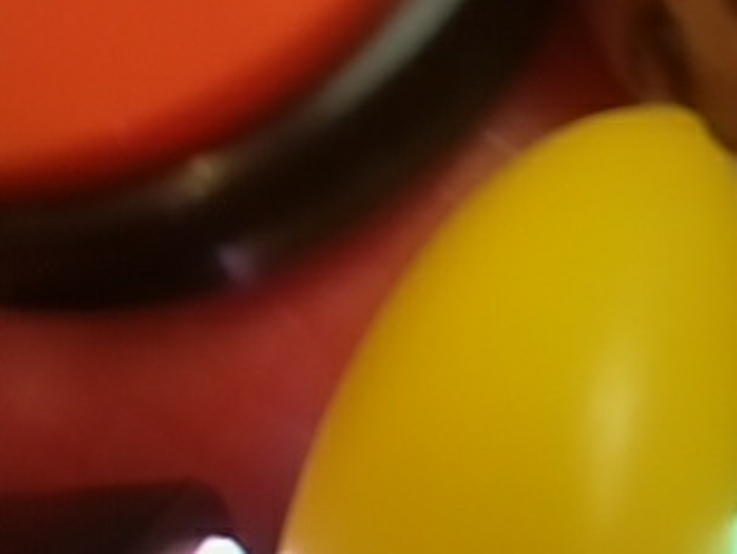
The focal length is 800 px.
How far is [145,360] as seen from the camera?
72 mm

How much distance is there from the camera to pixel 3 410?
7.2 centimetres

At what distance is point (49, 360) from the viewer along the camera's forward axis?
72 millimetres

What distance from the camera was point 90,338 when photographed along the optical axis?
0.072 m

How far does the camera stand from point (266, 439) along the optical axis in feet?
0.232

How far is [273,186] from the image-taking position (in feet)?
0.184

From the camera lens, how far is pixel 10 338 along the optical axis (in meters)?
0.072

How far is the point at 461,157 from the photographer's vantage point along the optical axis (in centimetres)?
6.9

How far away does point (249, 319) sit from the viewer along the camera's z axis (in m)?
0.071
